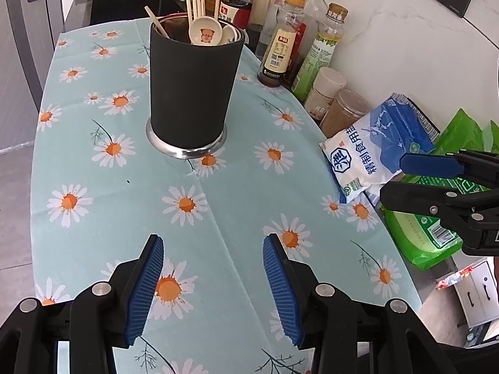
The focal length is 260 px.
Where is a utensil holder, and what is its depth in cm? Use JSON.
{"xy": [192, 90], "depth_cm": 27.1}
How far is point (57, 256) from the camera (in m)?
0.243
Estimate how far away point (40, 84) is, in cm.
109.1
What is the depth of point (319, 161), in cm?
38.7
